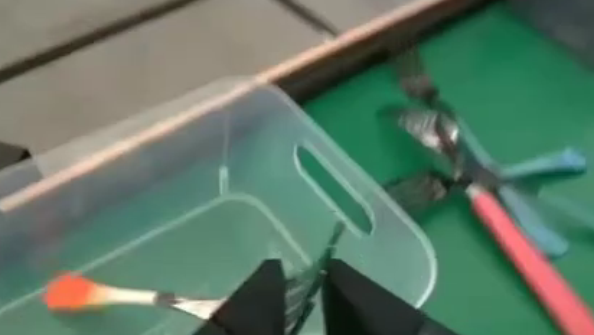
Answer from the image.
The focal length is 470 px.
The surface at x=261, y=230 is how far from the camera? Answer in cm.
26.8 cm

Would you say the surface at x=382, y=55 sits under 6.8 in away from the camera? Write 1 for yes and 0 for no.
0

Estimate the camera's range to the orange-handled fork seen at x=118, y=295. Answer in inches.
9.1 in

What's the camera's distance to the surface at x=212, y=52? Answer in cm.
173.1 cm

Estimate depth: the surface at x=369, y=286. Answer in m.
0.089 m

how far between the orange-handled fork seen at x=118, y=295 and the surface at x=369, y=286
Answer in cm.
18.2 cm

